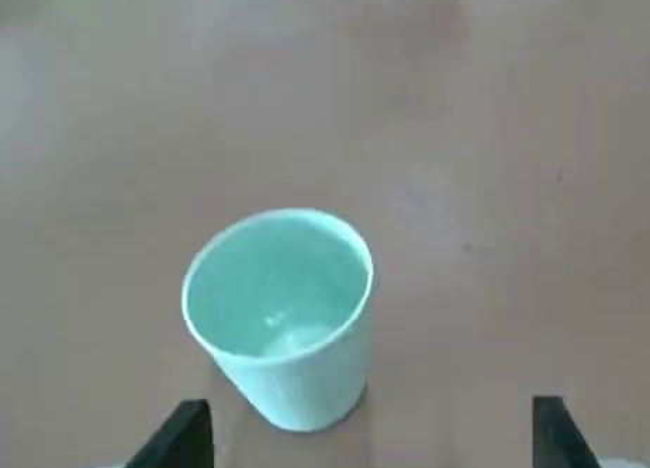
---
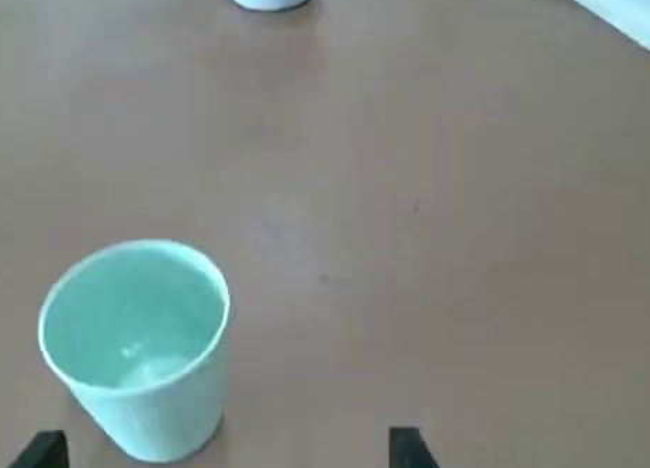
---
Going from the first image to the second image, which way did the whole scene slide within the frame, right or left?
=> Left
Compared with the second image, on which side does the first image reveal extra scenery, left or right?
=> Left
